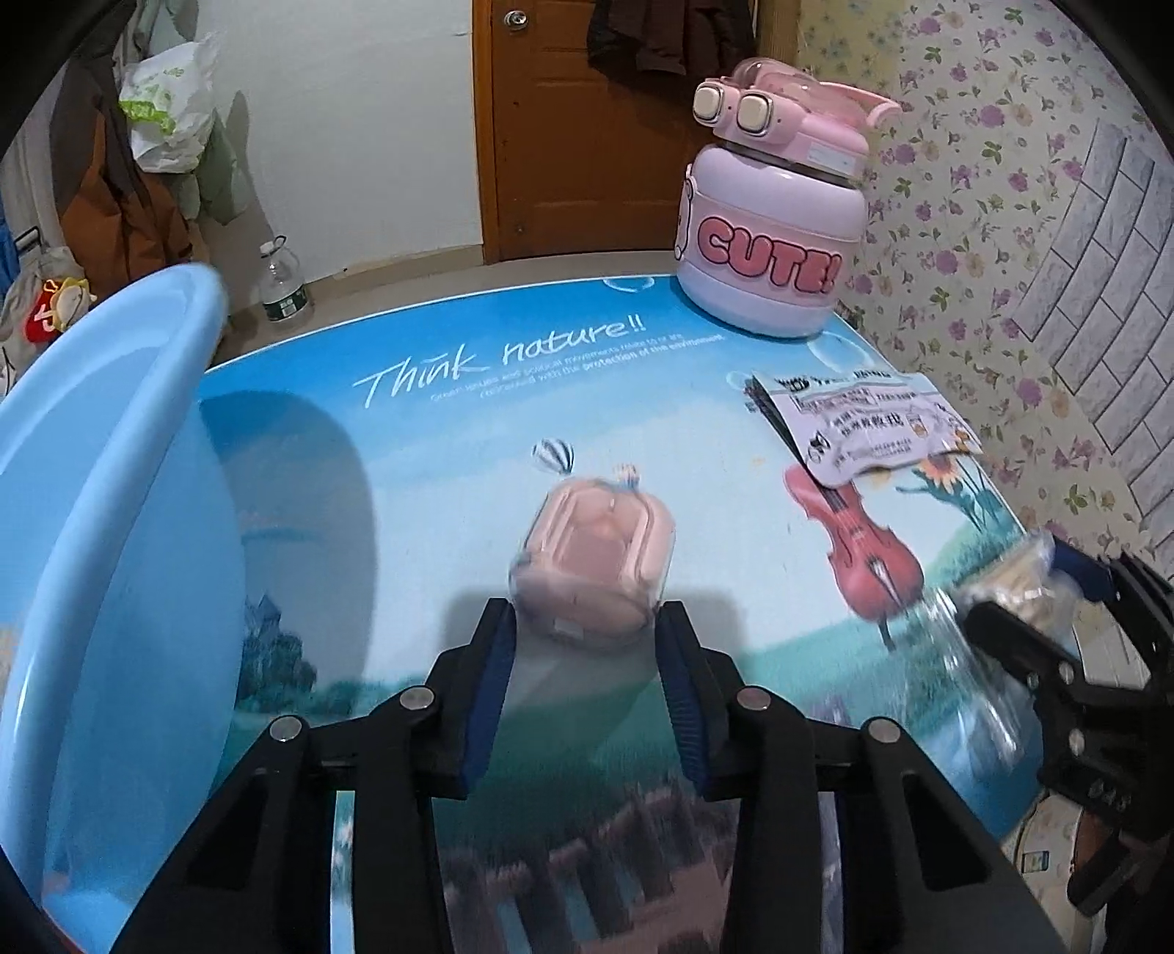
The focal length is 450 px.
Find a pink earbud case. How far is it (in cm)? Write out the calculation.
Pixel: (595, 558)
Edges: (569, 640), (614, 482)
Size in the image = √((614 - 569)² + (640 - 482)²) = 164 px
Actual size ≈ 4.5 cm
Depth = focal length × actual size / size in the image = 450 × 4.5 / 164 = 12.3 cm
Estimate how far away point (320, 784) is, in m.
0.057
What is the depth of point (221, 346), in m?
1.164
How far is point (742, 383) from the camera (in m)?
0.208
